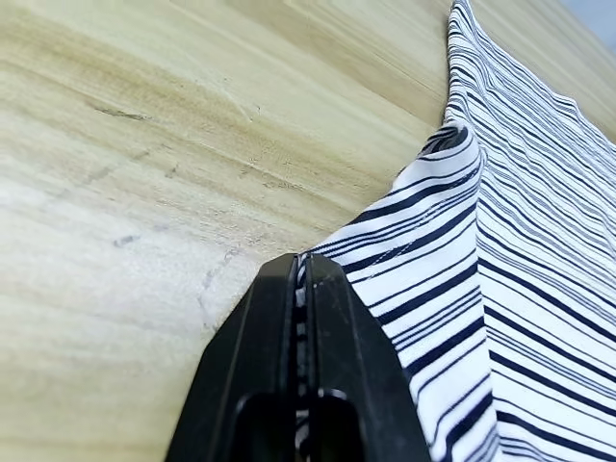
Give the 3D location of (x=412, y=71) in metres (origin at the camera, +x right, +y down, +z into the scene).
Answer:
(0.066, -0.115, 0.191)

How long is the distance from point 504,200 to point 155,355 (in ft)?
0.557

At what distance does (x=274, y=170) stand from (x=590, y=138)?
34.6cm

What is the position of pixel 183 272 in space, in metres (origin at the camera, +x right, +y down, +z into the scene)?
(-0.037, 0.007, 0.084)

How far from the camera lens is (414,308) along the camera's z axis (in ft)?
0.322

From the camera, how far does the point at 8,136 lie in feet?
0.249

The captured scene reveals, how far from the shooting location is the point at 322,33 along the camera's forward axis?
164mm

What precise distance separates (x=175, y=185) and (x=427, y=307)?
0.093m

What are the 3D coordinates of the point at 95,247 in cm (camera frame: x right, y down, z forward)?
(-5.6, 0.0, 7.6)

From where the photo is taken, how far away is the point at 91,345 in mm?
66

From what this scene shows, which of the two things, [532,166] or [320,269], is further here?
[532,166]

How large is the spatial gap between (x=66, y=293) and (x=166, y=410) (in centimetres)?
3.6

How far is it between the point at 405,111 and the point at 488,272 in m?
0.102

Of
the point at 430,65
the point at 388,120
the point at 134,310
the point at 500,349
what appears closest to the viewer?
the point at 134,310

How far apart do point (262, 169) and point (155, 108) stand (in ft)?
0.134

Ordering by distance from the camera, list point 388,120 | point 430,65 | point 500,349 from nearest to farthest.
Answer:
point 500,349, point 388,120, point 430,65

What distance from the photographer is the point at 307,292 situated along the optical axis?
7.7 cm

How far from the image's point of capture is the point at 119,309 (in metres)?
0.072

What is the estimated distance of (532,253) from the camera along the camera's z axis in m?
0.147

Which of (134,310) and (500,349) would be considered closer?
(134,310)

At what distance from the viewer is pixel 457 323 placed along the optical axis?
0.341 feet

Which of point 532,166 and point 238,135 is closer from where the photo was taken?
point 238,135

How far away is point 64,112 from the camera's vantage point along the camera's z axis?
0.282 feet
